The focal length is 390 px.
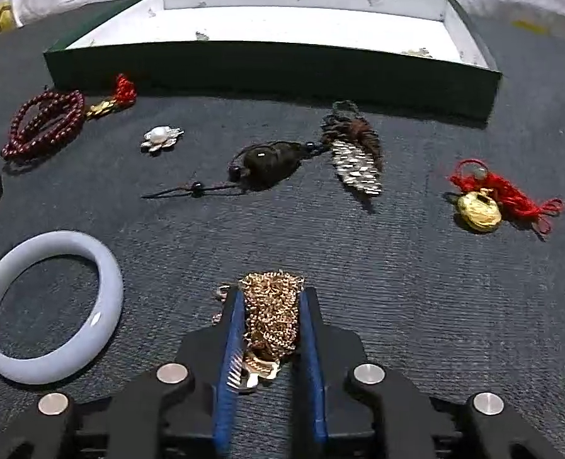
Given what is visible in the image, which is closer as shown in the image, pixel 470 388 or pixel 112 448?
pixel 112 448

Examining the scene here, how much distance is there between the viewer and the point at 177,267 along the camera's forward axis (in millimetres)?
146

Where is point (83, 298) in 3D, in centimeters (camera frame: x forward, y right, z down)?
(13.5, -7.7, 2.8)

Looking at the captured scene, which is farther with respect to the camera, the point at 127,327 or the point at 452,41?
the point at 452,41

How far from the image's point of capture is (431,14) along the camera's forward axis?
33.7 centimetres

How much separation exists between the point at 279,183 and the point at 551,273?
129 mm

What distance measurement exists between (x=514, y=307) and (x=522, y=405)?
40 mm

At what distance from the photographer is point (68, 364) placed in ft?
0.360

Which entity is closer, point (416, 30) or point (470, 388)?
point (470, 388)

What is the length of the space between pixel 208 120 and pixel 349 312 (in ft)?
0.465

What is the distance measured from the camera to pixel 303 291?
0.121m

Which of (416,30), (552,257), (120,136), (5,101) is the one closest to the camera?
(552,257)

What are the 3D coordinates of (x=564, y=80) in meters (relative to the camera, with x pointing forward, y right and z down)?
(0.275, 0.268, -0.135)

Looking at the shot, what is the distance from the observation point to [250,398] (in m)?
0.111

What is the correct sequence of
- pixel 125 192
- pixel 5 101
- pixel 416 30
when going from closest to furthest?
pixel 125 192, pixel 5 101, pixel 416 30

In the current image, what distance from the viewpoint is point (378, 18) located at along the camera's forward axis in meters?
0.338

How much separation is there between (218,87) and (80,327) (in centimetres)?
17.2

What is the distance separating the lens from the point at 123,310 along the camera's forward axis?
13.3cm

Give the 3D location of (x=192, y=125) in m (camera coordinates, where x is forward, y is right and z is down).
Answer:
(0.213, -0.052, -0.059)

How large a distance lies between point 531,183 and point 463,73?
0.238 feet

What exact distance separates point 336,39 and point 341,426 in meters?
0.304

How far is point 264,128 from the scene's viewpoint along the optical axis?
209mm

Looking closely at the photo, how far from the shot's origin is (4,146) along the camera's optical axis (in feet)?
0.643
